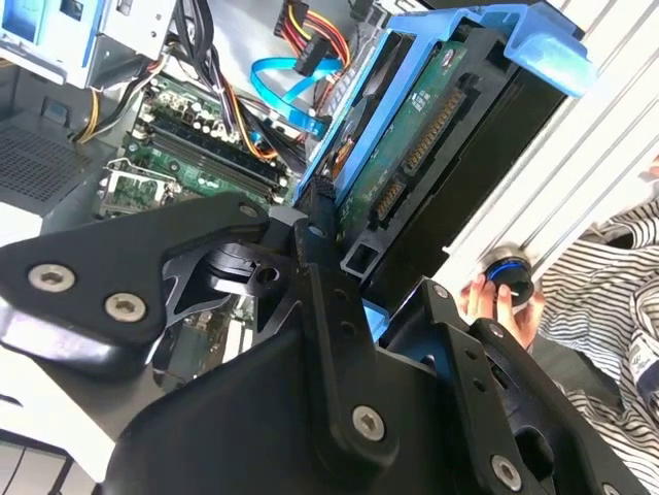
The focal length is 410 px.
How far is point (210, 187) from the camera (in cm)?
44.0
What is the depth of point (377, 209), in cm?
12.3
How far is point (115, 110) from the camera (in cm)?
38.9
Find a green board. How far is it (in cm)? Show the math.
Position in the image: (428, 88)
Edges: (340, 237), (455, 43)
Span in the image = √((455 − 340)² + (237 − 43)²) = 226 px
True span ≈ 6.7 cm
Distance = focal length × true span ÷ span in the image = 410 × 6.7 ÷ 226 = 12.2 cm
